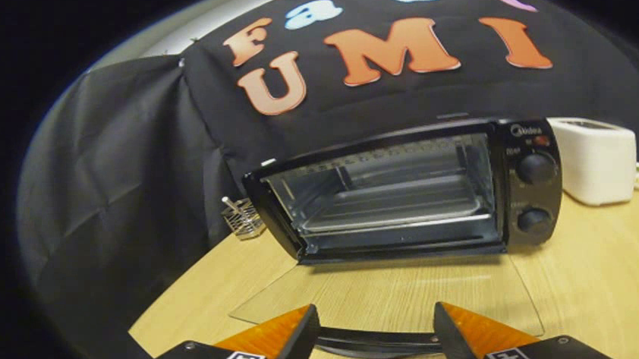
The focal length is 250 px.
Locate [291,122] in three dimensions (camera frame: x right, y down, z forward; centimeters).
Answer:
(-10.3, -23.0, 85.5)

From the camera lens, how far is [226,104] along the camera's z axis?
0.95m

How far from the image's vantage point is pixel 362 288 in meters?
0.29

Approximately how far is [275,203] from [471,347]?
12.09 inches

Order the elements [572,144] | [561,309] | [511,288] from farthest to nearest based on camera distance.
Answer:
1. [572,144]
2. [511,288]
3. [561,309]

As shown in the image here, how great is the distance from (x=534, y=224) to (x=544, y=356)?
8.58 inches

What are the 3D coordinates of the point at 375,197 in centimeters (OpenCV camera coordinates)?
(9.1, 3.3, 39.8)

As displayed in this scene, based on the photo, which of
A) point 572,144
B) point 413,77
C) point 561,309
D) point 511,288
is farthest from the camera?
point 413,77

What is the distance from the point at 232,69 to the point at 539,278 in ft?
3.65

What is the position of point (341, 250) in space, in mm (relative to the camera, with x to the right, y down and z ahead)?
(29, 114, 338)

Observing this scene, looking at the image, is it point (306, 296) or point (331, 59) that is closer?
point (306, 296)

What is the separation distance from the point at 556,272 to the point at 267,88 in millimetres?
952

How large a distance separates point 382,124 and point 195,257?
1009mm

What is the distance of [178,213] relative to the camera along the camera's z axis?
982 mm

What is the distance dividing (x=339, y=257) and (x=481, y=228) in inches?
7.68

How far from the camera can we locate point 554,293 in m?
0.14

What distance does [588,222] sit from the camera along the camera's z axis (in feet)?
0.65

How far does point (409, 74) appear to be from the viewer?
23.92 inches

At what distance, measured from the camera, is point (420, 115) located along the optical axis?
0.65 meters

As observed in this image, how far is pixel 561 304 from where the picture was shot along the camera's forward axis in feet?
0.41

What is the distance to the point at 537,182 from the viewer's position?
17.6cm

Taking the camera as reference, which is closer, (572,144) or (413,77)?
(572,144)

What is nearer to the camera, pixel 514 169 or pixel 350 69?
pixel 514 169
